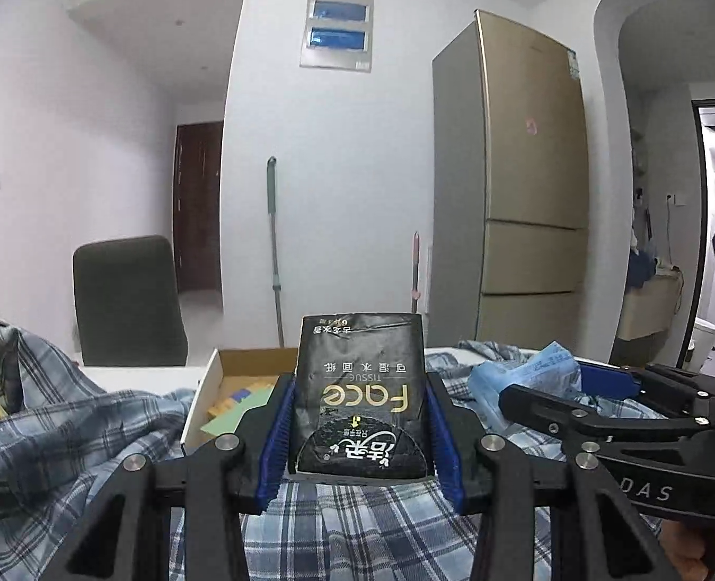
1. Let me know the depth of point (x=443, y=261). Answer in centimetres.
137.6 centimetres
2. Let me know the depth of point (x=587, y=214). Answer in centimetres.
105.2 centimetres
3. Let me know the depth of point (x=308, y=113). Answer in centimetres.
126.5 centimetres
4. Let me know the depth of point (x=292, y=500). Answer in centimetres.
21.8 centimetres
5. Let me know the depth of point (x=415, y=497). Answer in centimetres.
22.5 centimetres
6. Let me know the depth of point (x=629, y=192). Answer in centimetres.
116.7 centimetres
